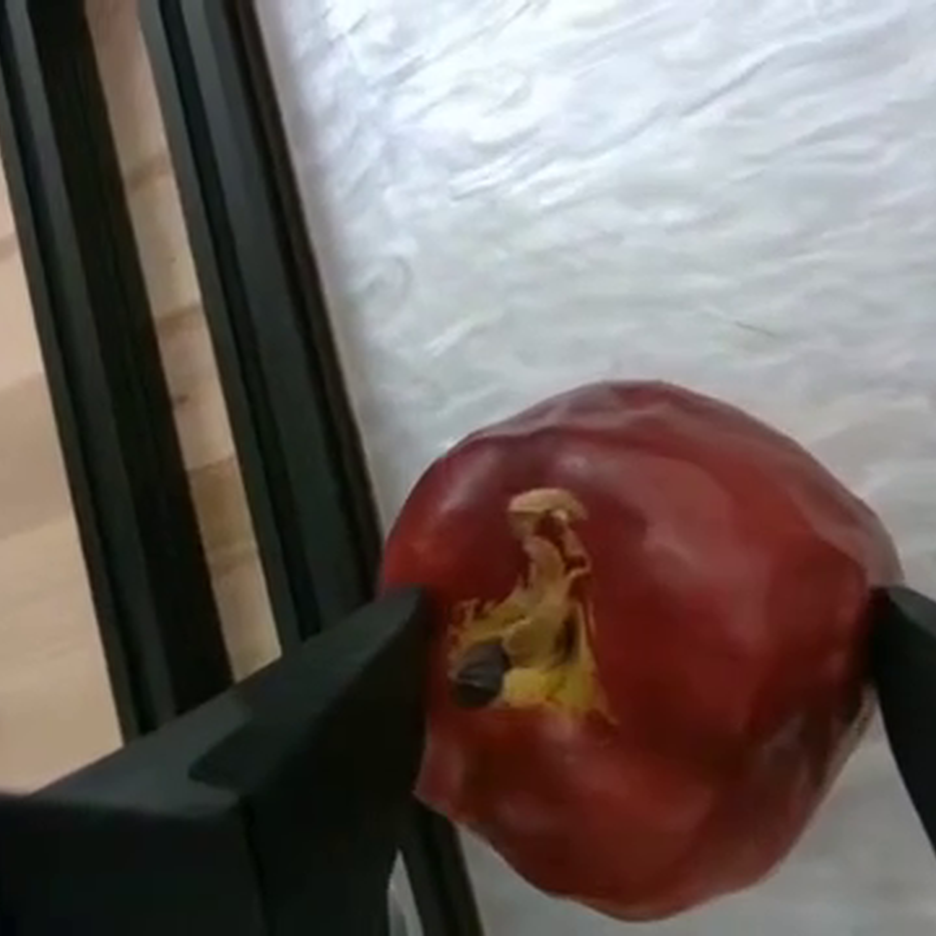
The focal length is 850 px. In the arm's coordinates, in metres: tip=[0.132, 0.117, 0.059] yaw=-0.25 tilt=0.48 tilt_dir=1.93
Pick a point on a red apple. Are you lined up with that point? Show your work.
Red apple: pixel (625, 679)
Where the gripper would land: (657, 622)
Offset right in the image: about 0.000 m
Offset up in the image: about -0.004 m
Image right, in the arm's axes = (cos(yaw), sin(yaw)) = (cos(-0.25), sin(-0.25)) = (0.969, -0.247)
Image up, in the arm's axes = (-sin(yaw), cos(yaw)) = (0.247, 0.969)
Move = offset right * image right + offset up * image up = 0.000 * (0.969, -0.247) + (-0.004) * (0.247, 0.969) = (-0.001, -0.004) m
Target = tip + move = (0.132, 0.117) + (-0.001, -0.004) = (0.131, 0.113) m
Length of the move = sqrt((-0.001)^2 + (-0.004)^2) = 0.004 m
Lined up (within 0.02 m)? 0.004 < 0.02, so yes
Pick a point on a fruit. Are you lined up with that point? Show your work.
Fruit: pixel (443, 661)
Where the gripper would land: (657, 622)
Offset right in the image: about -0.023 m
Offset up in the image: about -0.004 m
Image right, in the arm's axes = (cos(yaw), sin(yaw)) = (cos(-0.25), sin(-0.25)) = (0.969, -0.247)
Image up, in the arm's axes = (-sin(yaw), cos(yaw)) = (0.247, 0.969)
Move = offset right * image right + offset up * image up = -0.023 * (0.969, -0.247) + (-0.004) * (0.247, 0.969) = (-0.023, 0.002) m
Target = tip + move = (0.132, 0.117) + (-0.023, 0.002) = (0.109, 0.119) m
Length of the move = sqrt((-0.023)^2 + 0.002^2) = 0.023 m
Lined up (within 0.02 m)? 0.023 >= 0.02, so no
